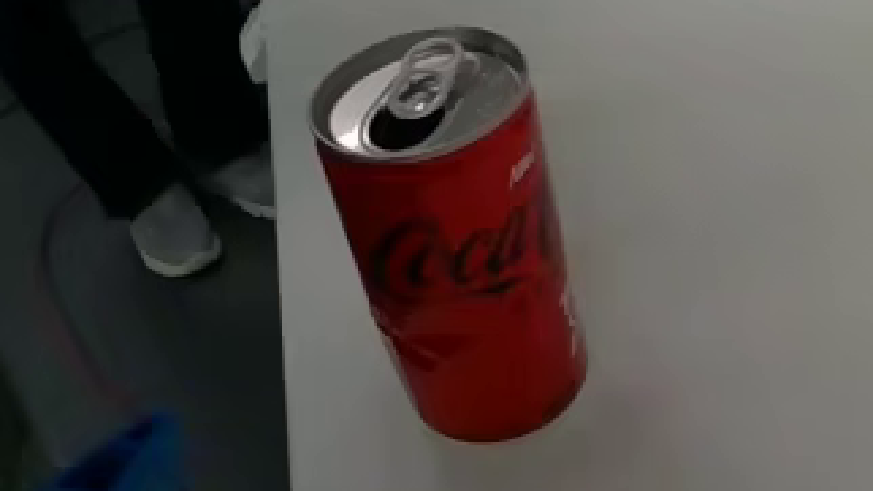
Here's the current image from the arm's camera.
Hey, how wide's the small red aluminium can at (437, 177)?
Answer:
It's about 4.9 cm across.
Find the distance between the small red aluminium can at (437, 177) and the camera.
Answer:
Its depth is about 23.1 cm.
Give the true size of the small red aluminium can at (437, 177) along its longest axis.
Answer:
That's around 10.8 cm.
